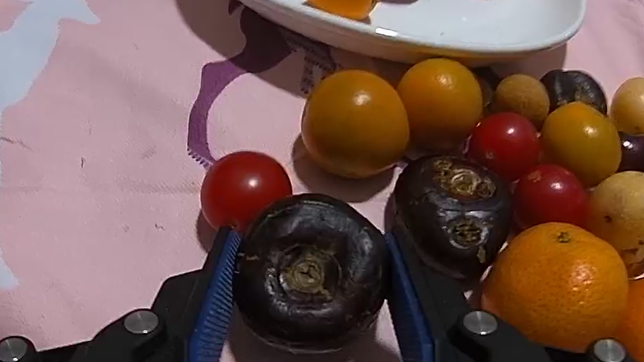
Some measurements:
is the dark purple fruit at pixel 309,287 thinner than 2 cm across
Answer:
No.
In this picture, how far from the camera is the red tomato at pixel 245,180? A rough figure will do. Tell me briefly.
Answer:
It's roughly 13 cm from the lens.
Give me the depth of the dark purple fruit at pixel 309,287. A rough figure will do. Tell me briefly.
Answer:
11 cm or so.
